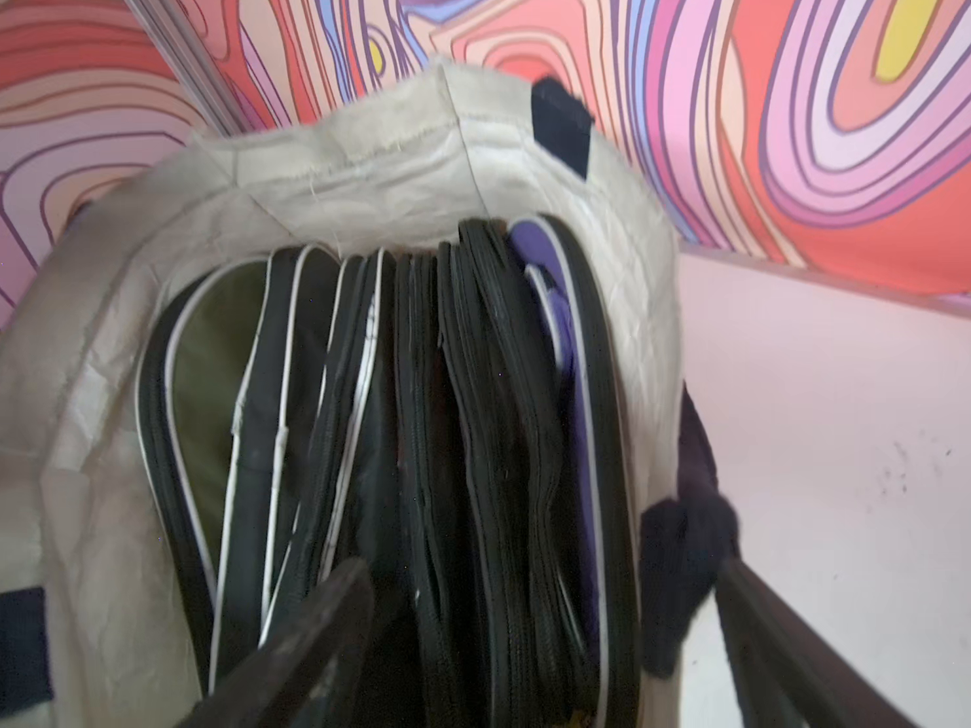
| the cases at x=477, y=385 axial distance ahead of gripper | 13.5 centimeters |
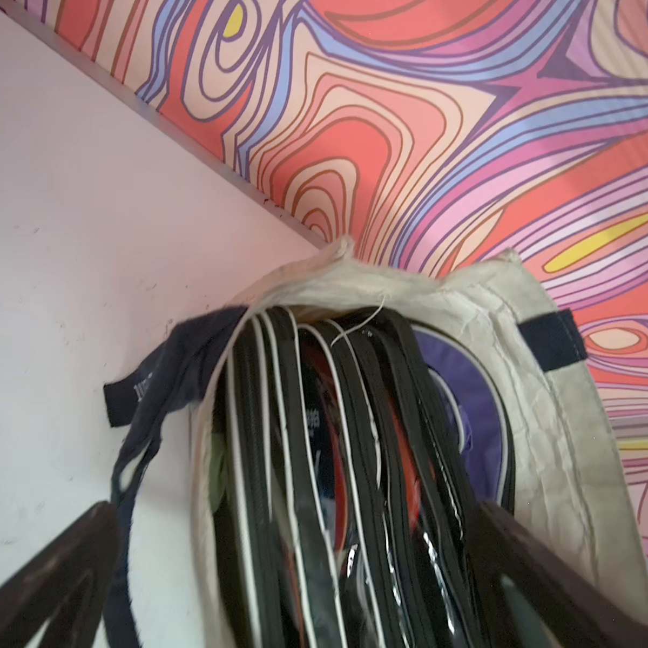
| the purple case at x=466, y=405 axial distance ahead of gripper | 17.5 centimeters |
